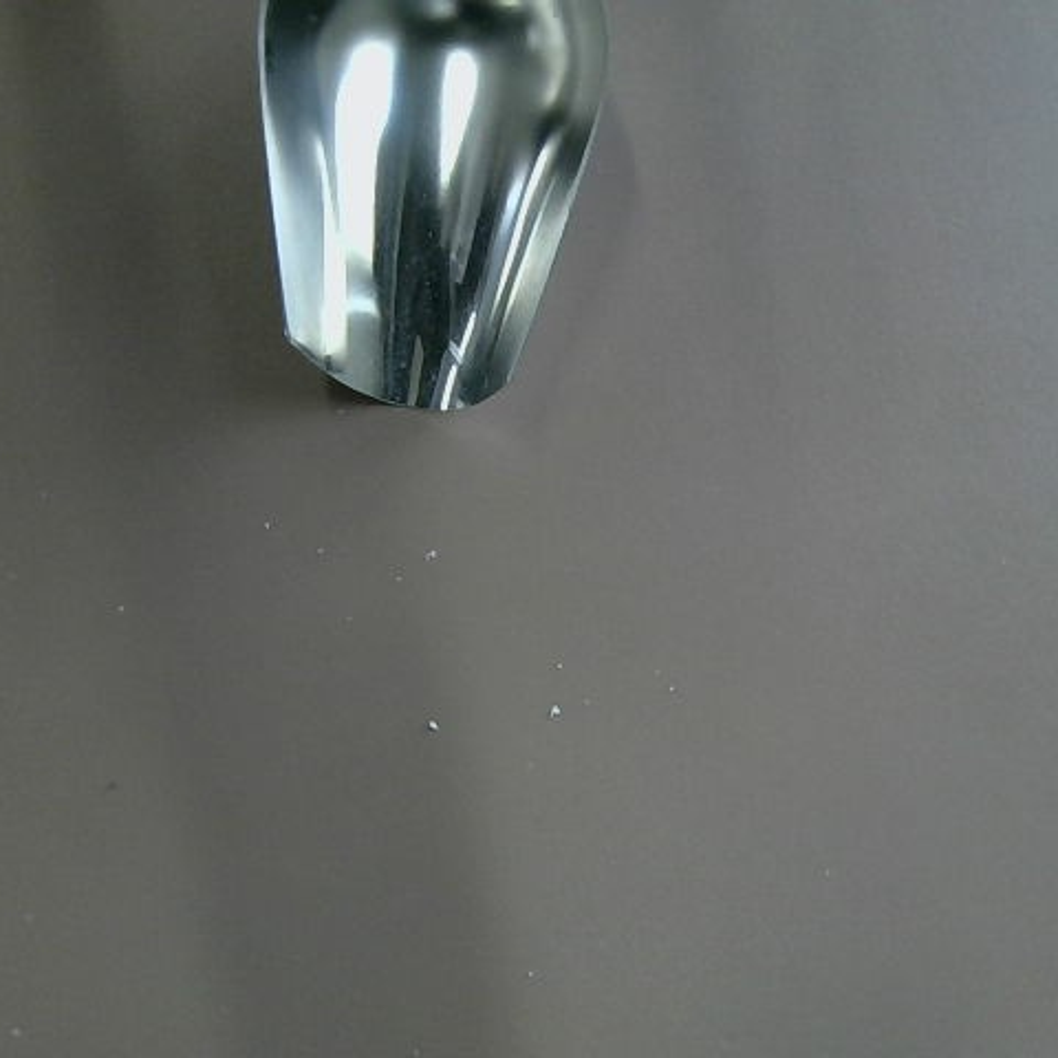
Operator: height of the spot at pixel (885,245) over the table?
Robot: 0 mm.
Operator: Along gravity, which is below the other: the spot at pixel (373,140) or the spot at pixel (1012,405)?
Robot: The spot at pixel (1012,405).
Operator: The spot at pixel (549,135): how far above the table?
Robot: 25 mm.
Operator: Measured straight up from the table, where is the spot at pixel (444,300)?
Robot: 20 mm.
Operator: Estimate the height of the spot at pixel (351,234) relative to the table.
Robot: 26 mm.
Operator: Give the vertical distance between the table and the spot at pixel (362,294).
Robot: 23 mm.
